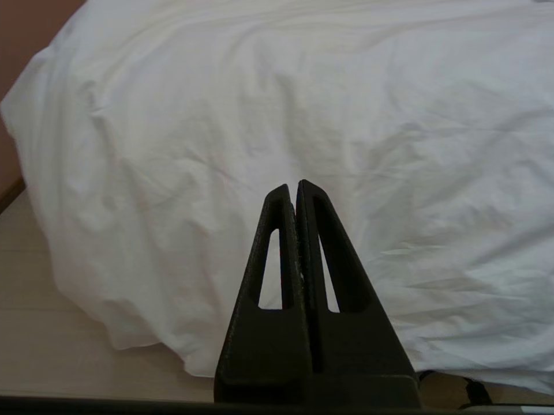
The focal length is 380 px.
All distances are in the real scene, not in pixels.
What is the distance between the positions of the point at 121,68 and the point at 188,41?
0.094 m

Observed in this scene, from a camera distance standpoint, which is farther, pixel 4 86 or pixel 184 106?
pixel 4 86

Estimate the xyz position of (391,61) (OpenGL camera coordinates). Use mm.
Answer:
(133, 171, -442)

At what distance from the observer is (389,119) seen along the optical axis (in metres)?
0.417

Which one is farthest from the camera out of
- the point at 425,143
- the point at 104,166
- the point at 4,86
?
the point at 4,86

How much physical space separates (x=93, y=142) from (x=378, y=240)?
371 mm

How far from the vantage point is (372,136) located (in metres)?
0.416

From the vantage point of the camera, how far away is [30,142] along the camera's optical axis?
20.12 inches

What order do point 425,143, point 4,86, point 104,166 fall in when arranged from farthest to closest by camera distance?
point 4,86 → point 104,166 → point 425,143

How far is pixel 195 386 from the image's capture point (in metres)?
0.729

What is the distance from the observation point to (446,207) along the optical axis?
0.422 meters

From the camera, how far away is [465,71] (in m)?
0.426

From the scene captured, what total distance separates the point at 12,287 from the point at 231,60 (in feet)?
2.897

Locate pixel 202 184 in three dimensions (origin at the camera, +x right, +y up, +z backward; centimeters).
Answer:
(-8.9, 2.8, -44.8)

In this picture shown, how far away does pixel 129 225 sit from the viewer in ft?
1.546

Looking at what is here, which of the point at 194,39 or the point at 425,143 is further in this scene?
the point at 194,39

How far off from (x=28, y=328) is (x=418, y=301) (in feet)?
2.841

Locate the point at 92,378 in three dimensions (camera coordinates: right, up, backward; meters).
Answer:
(-0.383, -0.354, -0.753)

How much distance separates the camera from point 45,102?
475 mm

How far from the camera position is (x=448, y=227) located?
0.426 metres

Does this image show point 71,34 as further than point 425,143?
Yes

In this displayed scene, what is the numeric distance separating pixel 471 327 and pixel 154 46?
52.3cm

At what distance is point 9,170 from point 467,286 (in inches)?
56.03
